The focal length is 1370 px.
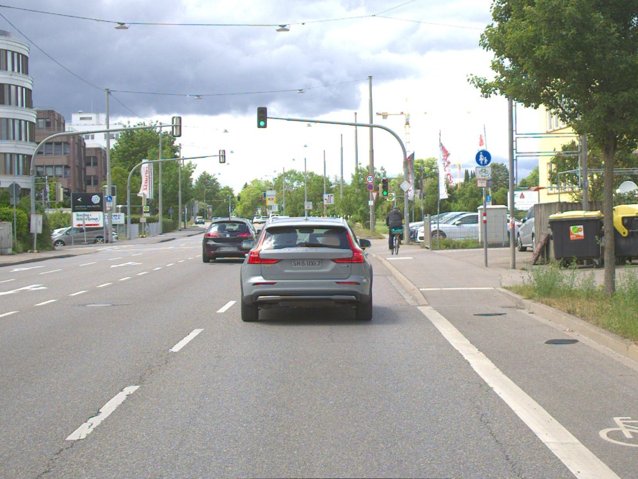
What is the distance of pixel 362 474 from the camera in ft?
26.2

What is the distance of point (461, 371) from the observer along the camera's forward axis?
13.1 m

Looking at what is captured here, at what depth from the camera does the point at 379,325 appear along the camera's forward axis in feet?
61.0

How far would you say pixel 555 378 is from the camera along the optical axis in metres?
12.6

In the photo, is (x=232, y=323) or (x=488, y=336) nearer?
(x=488, y=336)

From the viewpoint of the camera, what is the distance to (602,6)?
799 inches

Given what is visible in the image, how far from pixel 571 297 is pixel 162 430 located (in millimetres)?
12731

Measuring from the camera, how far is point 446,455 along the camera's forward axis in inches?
335

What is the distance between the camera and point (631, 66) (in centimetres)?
2025

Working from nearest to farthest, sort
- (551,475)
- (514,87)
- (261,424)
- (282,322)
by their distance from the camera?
1. (551,475)
2. (261,424)
3. (282,322)
4. (514,87)

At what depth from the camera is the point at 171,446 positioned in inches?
350

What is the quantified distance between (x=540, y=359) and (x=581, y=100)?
8507mm

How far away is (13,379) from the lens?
12.3m

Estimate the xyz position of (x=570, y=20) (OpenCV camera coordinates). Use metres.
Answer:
(3.73, -3.23, 20.25)

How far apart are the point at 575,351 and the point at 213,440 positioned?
22.8 feet

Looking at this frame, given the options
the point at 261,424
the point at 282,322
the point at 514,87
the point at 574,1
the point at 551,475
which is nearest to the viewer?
the point at 551,475

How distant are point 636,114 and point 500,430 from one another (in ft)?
44.1

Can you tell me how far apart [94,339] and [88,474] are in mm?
8640

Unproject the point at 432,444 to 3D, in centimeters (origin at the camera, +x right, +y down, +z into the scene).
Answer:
(75, 134, 895)

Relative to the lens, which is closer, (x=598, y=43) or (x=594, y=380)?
(x=594, y=380)

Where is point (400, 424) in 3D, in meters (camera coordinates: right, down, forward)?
(0.58, 1.31, 9.77)

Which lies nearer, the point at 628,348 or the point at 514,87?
the point at 628,348

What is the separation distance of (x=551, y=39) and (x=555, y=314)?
13.6ft
